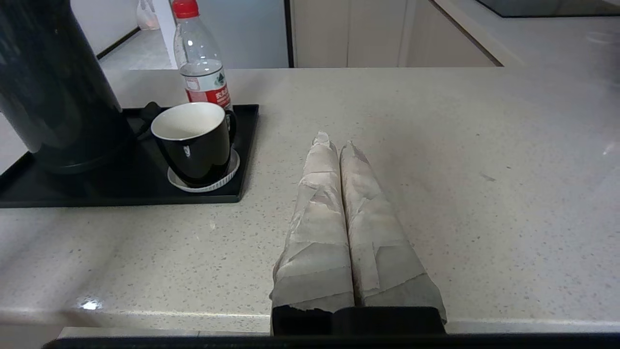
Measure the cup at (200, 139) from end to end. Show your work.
True size ≈ 11.2 cm
Endpoints: (184, 104), (219, 179)
Apparent size = √((219 − 184)² + (179 − 104)²) = 83 px
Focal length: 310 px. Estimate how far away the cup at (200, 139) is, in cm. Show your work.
Distance = focal length × true size / apparent size = 310 × 11.2 / 83 = 41.8 cm
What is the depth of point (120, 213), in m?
0.402
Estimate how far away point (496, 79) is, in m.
0.672
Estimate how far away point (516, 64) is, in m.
0.734
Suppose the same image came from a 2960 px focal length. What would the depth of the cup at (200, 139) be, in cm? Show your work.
Distance = focal length × true size / apparent size = 2960 × 11.2 / 83 = 399.4 cm
